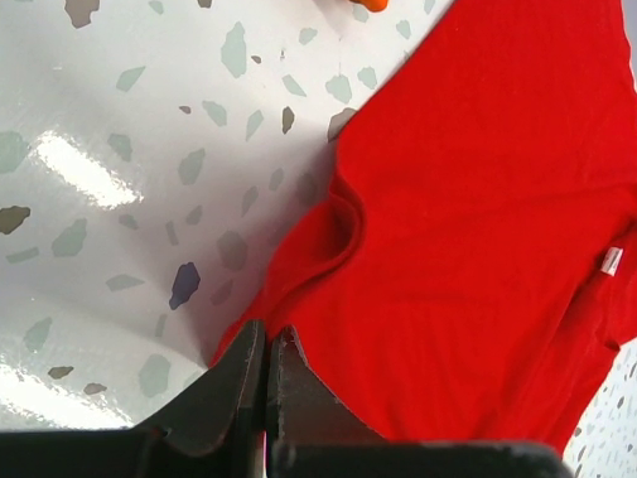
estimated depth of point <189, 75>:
20.2 centimetres
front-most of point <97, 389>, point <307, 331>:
Point <97, 389>
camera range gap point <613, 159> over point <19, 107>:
28.1 centimetres
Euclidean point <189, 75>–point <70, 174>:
6.3 centimetres
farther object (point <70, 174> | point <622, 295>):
Point <622, 295>
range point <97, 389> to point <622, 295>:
47.9 centimetres
